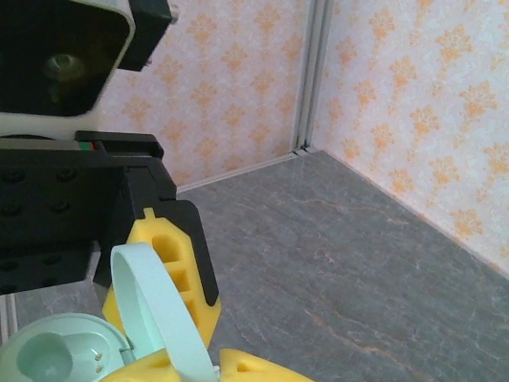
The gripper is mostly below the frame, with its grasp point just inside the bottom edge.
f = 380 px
In gripper coordinates, the offset from the fingertips to the lid seen at (157, 321) is 0.01 m to the left, 0.02 m up and 0.00 m back.
